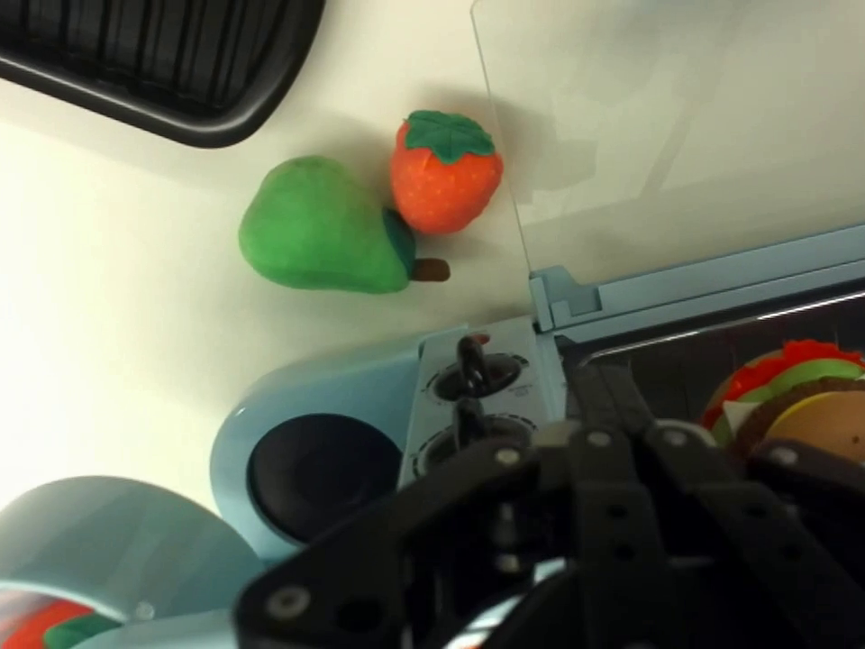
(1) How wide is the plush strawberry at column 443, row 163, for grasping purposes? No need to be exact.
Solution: 5 centimetres
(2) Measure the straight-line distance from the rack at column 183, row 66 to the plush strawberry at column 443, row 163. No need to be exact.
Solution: 14 centimetres
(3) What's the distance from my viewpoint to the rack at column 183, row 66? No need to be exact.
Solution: 32 centimetres
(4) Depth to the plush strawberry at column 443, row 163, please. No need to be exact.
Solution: 28 centimetres
